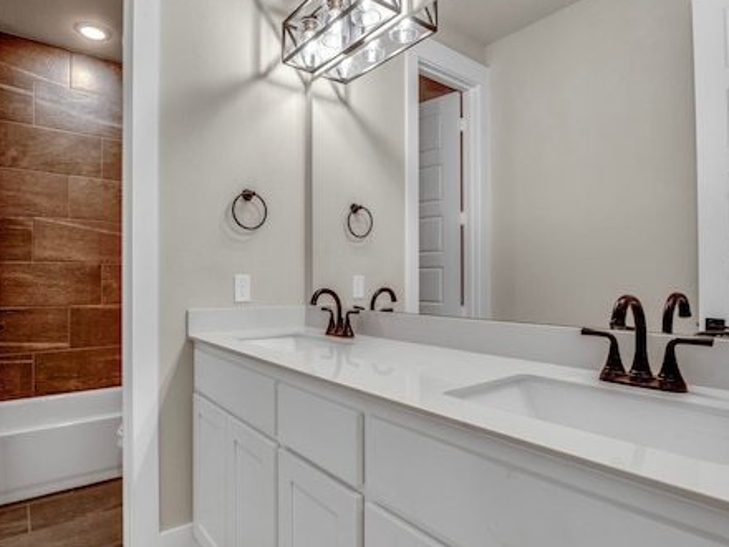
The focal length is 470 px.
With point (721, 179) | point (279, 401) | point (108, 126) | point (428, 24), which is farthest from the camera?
point (108, 126)

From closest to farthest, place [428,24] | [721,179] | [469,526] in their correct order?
1. [469,526]
2. [721,179]
3. [428,24]

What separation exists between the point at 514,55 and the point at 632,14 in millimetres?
294

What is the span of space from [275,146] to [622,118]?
1.37 metres

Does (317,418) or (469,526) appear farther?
(317,418)

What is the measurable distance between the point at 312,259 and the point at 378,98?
0.73 metres

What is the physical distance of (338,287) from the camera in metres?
1.97

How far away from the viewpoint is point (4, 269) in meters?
2.45

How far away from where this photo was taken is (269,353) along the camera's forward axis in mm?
1314

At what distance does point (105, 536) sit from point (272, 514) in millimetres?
1238

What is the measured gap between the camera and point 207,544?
5.27 feet

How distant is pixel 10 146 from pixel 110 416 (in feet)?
5.27

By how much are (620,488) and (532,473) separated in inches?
4.5

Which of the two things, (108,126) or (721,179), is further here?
(108,126)

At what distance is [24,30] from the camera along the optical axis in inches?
98.8

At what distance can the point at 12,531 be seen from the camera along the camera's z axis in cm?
194

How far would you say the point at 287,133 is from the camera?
2093mm

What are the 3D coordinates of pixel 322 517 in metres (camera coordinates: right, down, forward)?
(-0.10, 0.55, 1.03)

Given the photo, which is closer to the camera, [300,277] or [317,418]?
[317,418]

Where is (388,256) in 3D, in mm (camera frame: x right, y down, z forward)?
(88, -67, 1829)

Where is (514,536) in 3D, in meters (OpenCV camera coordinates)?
(0.21, 0.38, 0.68)

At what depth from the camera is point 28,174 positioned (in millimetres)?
2520

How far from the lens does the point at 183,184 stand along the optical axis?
1781 millimetres
